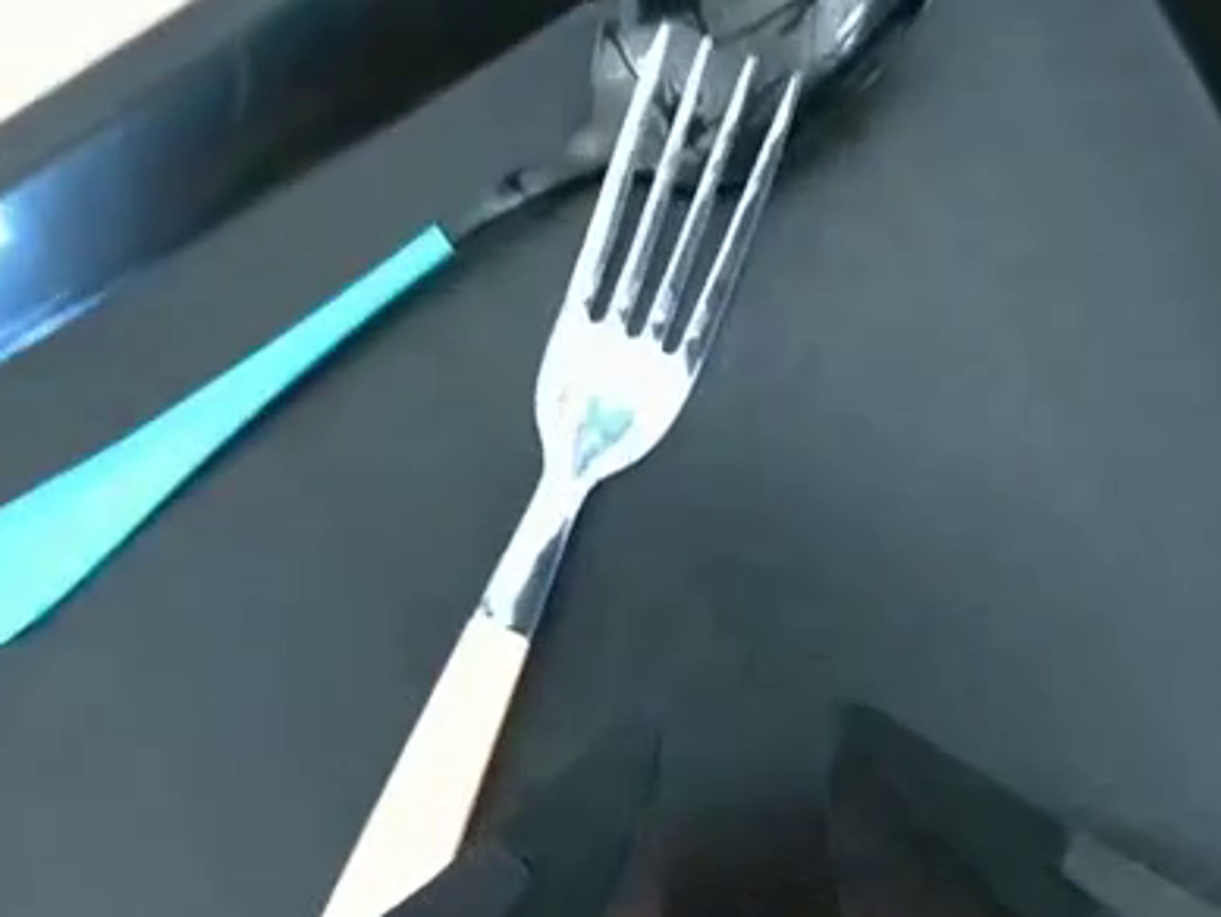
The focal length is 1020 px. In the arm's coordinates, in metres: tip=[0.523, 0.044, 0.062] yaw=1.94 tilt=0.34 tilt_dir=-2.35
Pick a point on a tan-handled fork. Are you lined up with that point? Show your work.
Tan-handled fork: pixel (579, 444)
Going straight down, the gripper lands at: (756, 665)
Gap right in the picture ≈ -0.029 m
Gap up in the picture ≈ 0.036 m
Picture right, in the arm's axes = (cos(yaw), sin(yaw)) = (cos(1.94), sin(1.94)) = (-0.361, 0.933)
Picture up, in the arm's axes = (-sin(yaw), cos(yaw)) = (-0.933, -0.361)
Move = gap right × picture right + gap up × picture up = -0.029 × (-0.361, 0.933) + 0.036 × (-0.933, -0.361) = (-0.023, -0.040) m
Goal = tip + move = (0.523, 0.044) + (-0.023, -0.040) = (0.500, 0.004) m
Length of the move = √((-0.023)² + (-0.040)²) = 0.046 m
Lined up (within 0.02 m)? 0.046 ≥ 0.02, so no
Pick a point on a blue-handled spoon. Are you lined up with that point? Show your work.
Blue-handled spoon: pixel (171, 444)
Going straight down, the gripper lands at: (756, 665)
Gap right in the picture ≈ -0.098 m
Gap up in the picture ≈ 0.036 m
Picture right, in the arm's axes = (cos(yaw), sin(yaw)) = (cos(1.94), sin(1.94)) = (-0.361, 0.933)
Picture up, in the arm's axes = (-sin(yaw), cos(yaw)) = (-0.933, -0.361)
Move = gap right × picture right + gap up × picture up = -0.098 × (-0.361, 0.933) + 0.036 × (-0.933, -0.361) = (0.002, -0.104) m
Goal = tip + move = (0.523, 0.044) + (0.002, -0.104) = (0.525, -0.060) m
Length of the move = √(0.002² + (-0.104)²) = 0.104 m
Lined up (within 0.02 m)? 0.104 ≥ 0.02, so no
